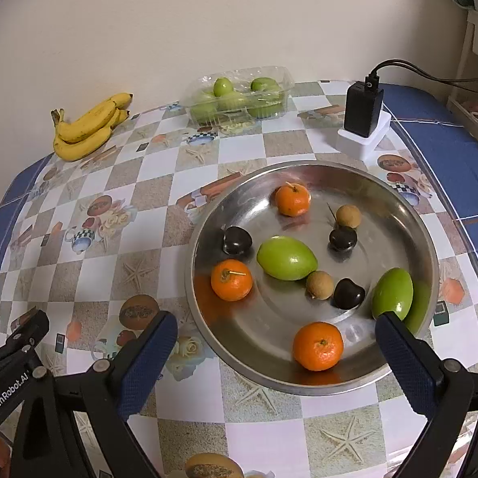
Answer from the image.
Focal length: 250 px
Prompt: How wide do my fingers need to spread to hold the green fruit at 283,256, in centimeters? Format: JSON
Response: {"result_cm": 3.8}

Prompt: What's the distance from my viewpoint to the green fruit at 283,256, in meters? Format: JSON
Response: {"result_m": 0.214}

